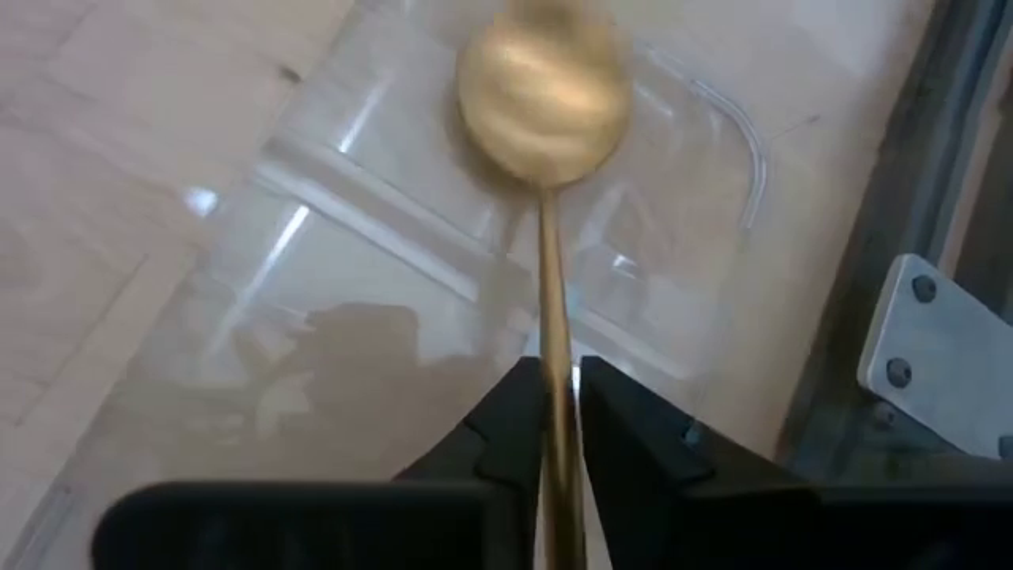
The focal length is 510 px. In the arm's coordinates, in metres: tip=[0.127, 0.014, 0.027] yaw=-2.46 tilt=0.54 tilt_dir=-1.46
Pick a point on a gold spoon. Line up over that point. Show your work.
Gold spoon: at (542, 87)
Spot straight below the gripper: (501, 359)
Error right in the image ~ 0.004 m
Error up in the image ~ 0.073 m
Image right, in the arm's axes = (cos(yaw), sin(yaw)) = (cos(-2.46), sin(-2.46)) = (-0.777, -0.630)
Image up, in the arm's axes = (-sin(yaw), cos(yaw)) = (0.630, -0.777)
Move = error right * image right + error up * image up = 0.004 * (-0.777, -0.630) + 0.073 * (0.630, -0.777) = (0.043, -0.059) m
Goal = tip + move = (0.127, 0.014) + (0.043, -0.059) = (0.170, -0.045) m
Distance to move = sqrt(0.043**2 + (-0.059)**2) = 0.073 m
Lined up already (within 0.02 m)? 0.073 >= 0.02, so no
